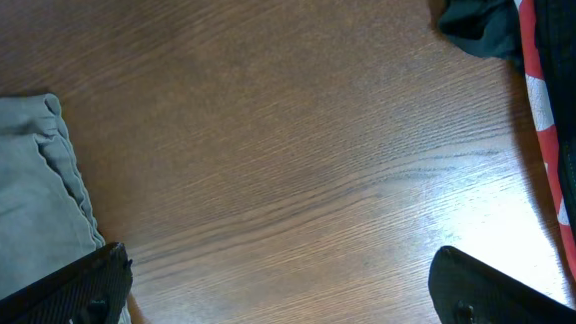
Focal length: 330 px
How far forward is the black garment at (x=478, y=23), measured from the fingertips along where the gripper points?
A. 16.8 cm
B. 8.5 cm
-> A
which direction should the robot hand go, and how much, to face the black garment at (x=478, y=23) straight on
A. right by 13.8 cm; down by 5.4 cm
B. right by 13.8 cm; up by 5.4 cm
C. left by 13.8 cm; down by 5.4 cm
D. left by 13.8 cm; up by 5.4 cm
-> B
What is the forward (approach-axis) distance from the jaw tips to the cloth at (x=30, y=232)?
A. 55.5 cm
B. 16.7 cm
C. 30.5 cm
D. 101.0 cm
-> B
Can you confirm the cloth at (x=30, y=232) lies to the right of the end effector?
A. No
B. Yes
-> A
